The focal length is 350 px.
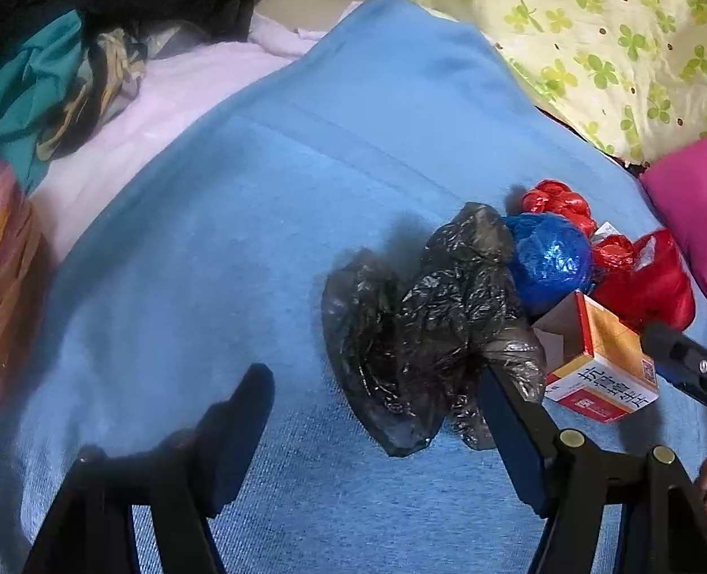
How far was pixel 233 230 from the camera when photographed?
0.604ft

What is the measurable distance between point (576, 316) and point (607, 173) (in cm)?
49.4

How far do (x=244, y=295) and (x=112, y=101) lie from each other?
0.24m

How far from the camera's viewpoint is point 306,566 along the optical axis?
10.8 cm

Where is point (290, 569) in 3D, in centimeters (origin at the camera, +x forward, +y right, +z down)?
(10.6, -2.8, 11.7)

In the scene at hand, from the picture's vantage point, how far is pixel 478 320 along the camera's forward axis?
0.14 m

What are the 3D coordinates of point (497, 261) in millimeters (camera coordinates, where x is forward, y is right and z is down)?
(150, 67, -12)

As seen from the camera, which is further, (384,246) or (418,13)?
(418,13)

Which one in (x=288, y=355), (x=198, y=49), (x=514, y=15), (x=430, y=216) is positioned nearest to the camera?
(x=288, y=355)

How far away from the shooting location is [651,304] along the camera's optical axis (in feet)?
0.51

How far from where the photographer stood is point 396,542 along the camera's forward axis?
4.74 inches

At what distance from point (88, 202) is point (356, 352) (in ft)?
0.63

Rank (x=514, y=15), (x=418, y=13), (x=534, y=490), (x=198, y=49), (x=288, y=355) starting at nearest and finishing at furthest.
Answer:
(x=534, y=490) < (x=288, y=355) < (x=198, y=49) < (x=418, y=13) < (x=514, y=15)

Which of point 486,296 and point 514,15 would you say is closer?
point 486,296

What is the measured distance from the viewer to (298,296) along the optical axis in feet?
0.56

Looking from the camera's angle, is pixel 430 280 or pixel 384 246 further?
pixel 384 246

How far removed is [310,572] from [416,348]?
107 millimetres

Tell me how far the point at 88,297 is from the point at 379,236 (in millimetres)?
171

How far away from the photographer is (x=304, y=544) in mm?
113

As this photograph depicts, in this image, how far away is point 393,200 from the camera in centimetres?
23.1

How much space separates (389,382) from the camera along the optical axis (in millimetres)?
134

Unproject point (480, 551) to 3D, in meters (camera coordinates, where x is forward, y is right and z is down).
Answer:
(0.122, 0.058, 0.128)

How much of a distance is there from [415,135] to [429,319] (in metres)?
0.23
